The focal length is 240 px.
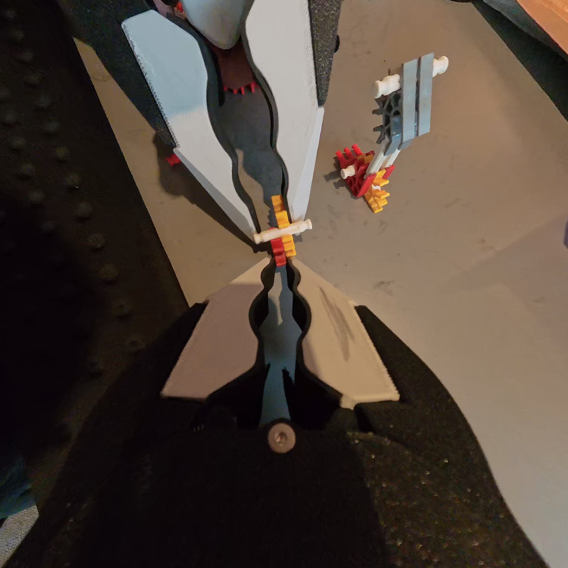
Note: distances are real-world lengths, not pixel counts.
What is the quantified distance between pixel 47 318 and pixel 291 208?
0.14 m

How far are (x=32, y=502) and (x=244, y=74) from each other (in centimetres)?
57.5

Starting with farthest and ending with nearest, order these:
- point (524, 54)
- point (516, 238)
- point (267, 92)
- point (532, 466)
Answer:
point (524, 54) > point (516, 238) > point (532, 466) > point (267, 92)

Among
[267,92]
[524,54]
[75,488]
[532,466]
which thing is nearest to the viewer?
[75,488]

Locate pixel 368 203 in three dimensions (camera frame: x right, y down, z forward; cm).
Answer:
(5.8, -5.6, 16.5)

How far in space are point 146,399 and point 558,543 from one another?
21.3 centimetres

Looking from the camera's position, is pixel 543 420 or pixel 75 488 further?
pixel 543 420

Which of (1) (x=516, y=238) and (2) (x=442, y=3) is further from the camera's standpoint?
(2) (x=442, y=3)

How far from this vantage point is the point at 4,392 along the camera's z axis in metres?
0.15

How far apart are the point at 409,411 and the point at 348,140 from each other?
181mm

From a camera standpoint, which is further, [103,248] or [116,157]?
[116,157]

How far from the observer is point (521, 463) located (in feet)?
0.43

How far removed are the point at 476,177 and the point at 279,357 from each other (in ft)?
0.60

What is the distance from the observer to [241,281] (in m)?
0.11

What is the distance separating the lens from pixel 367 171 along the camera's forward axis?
14.5 cm

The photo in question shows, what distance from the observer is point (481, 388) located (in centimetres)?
13.9

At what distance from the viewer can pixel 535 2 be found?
0.578ft

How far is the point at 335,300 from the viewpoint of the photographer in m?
0.10

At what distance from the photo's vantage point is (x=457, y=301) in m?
0.15

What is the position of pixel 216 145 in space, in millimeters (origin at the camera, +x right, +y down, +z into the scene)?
(-31, -63, 109)

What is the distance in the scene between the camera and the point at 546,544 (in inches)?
4.82

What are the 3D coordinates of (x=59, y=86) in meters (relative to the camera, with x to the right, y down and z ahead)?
(-0.151, -0.134, 0.162)

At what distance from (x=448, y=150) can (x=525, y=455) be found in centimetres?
19.6
